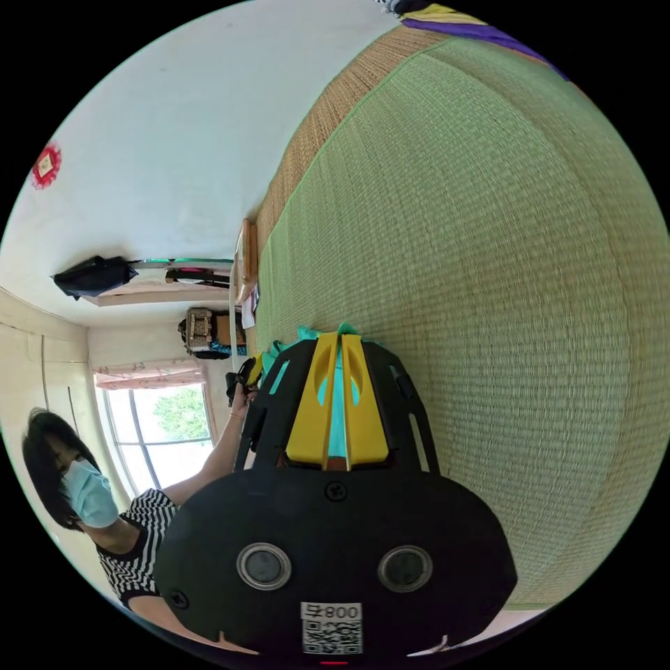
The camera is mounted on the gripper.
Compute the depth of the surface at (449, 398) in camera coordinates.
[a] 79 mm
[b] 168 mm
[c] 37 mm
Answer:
b
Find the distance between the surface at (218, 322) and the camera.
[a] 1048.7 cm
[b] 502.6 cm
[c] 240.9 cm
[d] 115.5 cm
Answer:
c
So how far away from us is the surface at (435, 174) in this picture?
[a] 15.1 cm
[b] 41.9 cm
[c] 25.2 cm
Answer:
a
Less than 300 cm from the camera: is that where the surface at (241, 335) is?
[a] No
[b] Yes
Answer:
b
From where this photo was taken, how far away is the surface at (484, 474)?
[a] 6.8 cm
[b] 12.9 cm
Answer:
b
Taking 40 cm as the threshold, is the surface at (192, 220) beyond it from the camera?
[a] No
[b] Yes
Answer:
b
